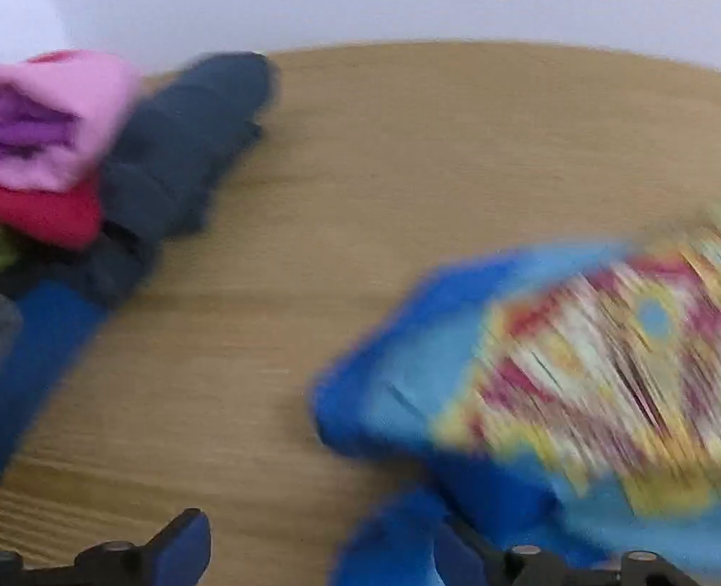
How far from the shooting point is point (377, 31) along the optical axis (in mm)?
601

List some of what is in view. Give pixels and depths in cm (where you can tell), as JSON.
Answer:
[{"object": "patterned scarf", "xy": [646, 375]}, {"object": "bare counter", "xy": [396, 175], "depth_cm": 40.5}]

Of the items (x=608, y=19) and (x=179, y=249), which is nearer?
(x=179, y=249)

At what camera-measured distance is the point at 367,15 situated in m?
0.59

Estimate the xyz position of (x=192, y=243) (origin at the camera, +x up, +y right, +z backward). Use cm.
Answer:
(3.9, -12.0, -37.4)

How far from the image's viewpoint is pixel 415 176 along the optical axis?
0.40 m

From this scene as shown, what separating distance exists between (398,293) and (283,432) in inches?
4.23

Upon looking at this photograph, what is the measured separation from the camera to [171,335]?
31.1 cm

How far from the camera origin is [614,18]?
0.53 meters

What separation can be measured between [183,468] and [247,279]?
0.13m

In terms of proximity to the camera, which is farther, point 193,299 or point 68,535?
point 193,299

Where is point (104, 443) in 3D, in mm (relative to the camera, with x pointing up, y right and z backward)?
(-78, -139, -259)

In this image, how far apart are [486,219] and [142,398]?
0.24 metres

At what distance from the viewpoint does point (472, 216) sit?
355 mm

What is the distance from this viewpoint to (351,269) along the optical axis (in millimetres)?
332

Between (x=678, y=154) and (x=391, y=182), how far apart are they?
26.1 cm

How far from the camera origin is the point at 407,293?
309mm
